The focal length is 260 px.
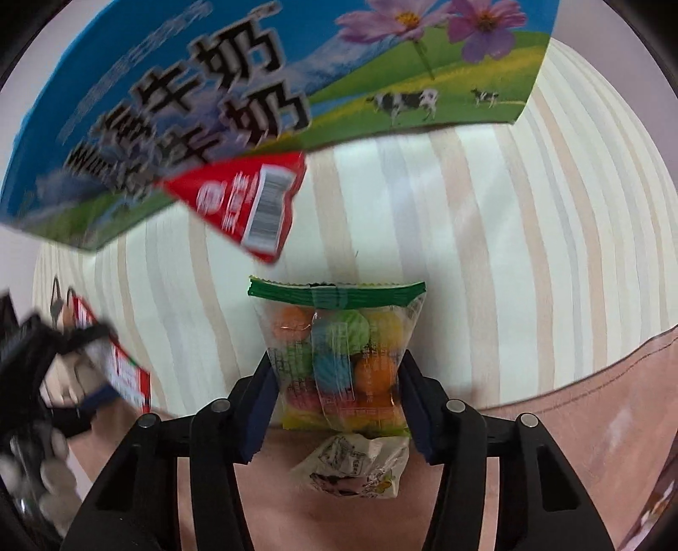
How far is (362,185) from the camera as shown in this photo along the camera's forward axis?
0.132 meters

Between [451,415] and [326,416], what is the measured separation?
57 mm

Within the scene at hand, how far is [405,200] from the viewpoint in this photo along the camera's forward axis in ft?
0.420

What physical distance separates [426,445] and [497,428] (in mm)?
25

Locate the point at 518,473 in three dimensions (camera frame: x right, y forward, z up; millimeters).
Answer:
(50, 46, -51)

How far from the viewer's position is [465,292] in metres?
0.122

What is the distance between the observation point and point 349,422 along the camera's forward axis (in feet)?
0.345

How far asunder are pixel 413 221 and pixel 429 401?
8.8 centimetres

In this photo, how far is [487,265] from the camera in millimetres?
119

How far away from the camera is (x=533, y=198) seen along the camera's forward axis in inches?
4.39

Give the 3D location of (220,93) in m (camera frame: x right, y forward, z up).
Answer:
(-0.047, 0.071, 0.077)

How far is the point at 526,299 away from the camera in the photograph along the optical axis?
0.113 meters

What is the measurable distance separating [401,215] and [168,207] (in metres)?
0.155

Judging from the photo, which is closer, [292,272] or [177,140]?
[177,140]

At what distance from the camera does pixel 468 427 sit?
63 mm

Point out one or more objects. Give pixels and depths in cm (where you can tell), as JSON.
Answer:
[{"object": "small crumpled wrapper", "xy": [356, 466]}, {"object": "red packet", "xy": [249, 204]}, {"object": "blanket", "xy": [488, 254], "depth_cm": 11.9}, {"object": "candy bag", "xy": [339, 360], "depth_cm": 9.8}, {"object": "milk carton box", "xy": [262, 84], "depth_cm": 7.3}]
